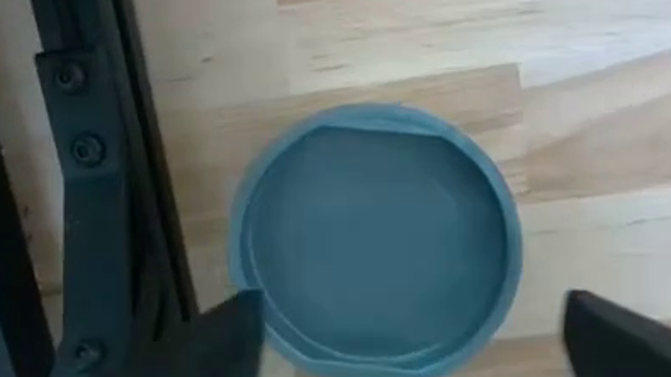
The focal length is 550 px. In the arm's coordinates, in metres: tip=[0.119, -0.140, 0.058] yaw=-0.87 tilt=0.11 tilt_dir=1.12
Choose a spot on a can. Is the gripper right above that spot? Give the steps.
Can: pixel (377, 238)
Where the gripper would land: (412, 280)
Gap right in the image ≈ -0.007 m
Gap up in the image ≈ 0.010 m
Image right, in the arm's axes = (cos(yaw), sin(yaw)) = (cos(-0.87), sin(-0.87)) = (0.645, -0.764)
Image up, in the arm's axes = (-sin(yaw), cos(yaw)) = (0.764, 0.645)
Move = gap right × image right + gap up × image up = -0.007 × (0.645, -0.764) + 0.010 × (0.764, 0.645) = (0.003, 0.012) m
Target = tip + move = (0.119, -0.140) + (0.003, 0.012) = (0.122, -0.128) m
Length of the move = √(0.003² + 0.012²) = 0.012 m
Lined up (within 0.02 m)? 0.012 < 0.02, so yes
